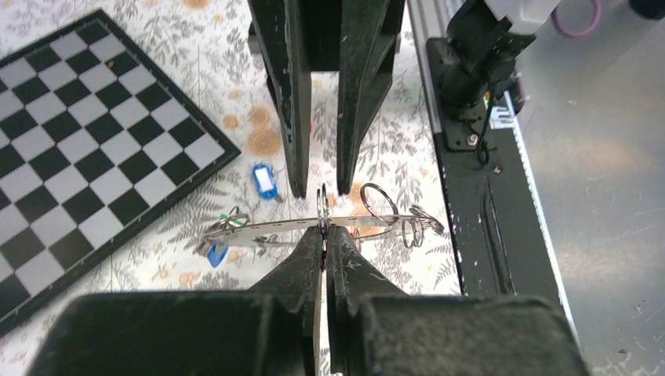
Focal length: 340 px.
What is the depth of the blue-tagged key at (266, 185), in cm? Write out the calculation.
Actual size ≈ 4.9 cm
Edges: (259, 163), (271, 199)
Apparent size = √((271 - 259)² + (199 - 163)²) = 38 px
Depth = focal length · actual size / apparent size = 340 · 4.9 / 38 = 43.8 cm
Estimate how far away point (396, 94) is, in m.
0.499
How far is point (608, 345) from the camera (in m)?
0.395
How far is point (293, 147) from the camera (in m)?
0.129
